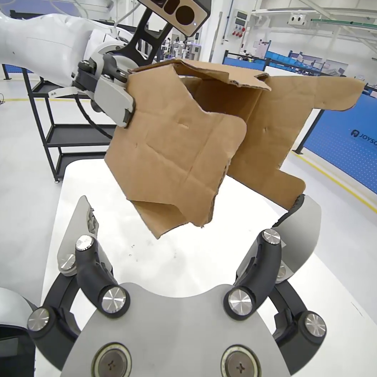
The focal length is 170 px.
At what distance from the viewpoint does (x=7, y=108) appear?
216.6cm

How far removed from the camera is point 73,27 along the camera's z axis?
0.753 ft

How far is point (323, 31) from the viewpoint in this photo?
3529 millimetres

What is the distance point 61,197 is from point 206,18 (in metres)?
0.463

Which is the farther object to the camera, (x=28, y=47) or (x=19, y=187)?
(x=19, y=187)

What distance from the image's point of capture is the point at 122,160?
0.411 feet

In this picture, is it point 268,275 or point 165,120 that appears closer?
point 268,275

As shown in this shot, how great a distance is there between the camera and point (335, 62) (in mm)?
3503

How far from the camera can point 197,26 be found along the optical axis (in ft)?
0.539

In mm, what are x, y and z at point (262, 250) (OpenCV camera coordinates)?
(31, 27, 75)

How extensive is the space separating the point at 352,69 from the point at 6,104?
6213mm

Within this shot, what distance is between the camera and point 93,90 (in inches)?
5.38

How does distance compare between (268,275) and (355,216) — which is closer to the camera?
(268,275)

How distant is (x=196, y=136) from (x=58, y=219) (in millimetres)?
424

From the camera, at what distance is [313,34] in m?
3.679

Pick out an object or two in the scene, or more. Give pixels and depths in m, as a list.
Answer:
- black shelf rack [59,136]: 1.113 m
- carton [176,153]: 0.089 m

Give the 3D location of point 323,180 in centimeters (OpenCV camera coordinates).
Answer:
(177.7, -8.3, 228.0)

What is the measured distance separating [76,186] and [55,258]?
20.1 cm
